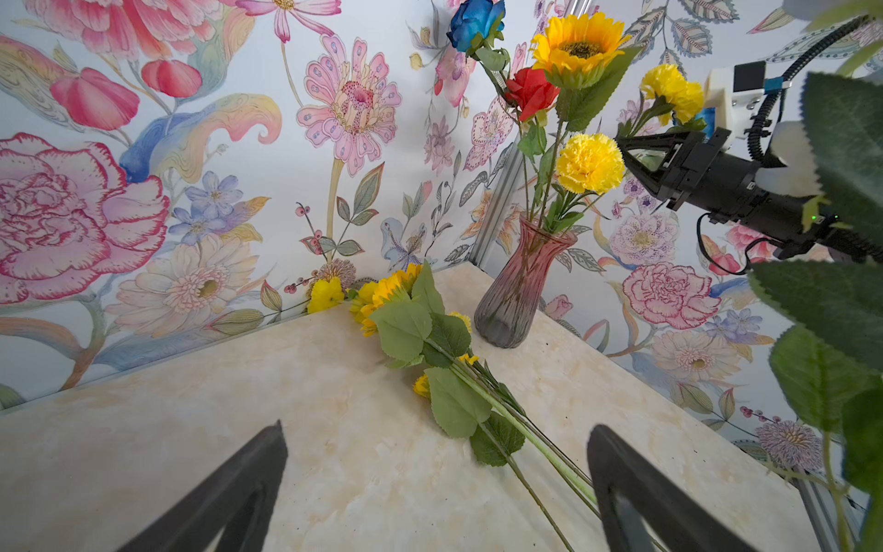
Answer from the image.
how far sideways is the sunflower at (577, 48) from the tool tip
I need it in centimeters.

right 14.2 centimeters

how far left or right do the fingers have to go to be in line with the thin green stem at (510, 461)
I need it in centimeters.

right 8.4 centimeters

gripper pushed 38 centimeters where it points... still short of the thin green stem at (510, 461)? True or false?

false

I need the approach-axis distance from the fingertips to the sunflower at (577, 48). I need it in centimeters.

around 31.1 centimeters

In the wrist cam, what up/down offset separates the end effector's pointing axis from the sunflower at (577, 48) (centimeters)?

up 13.3 centimeters

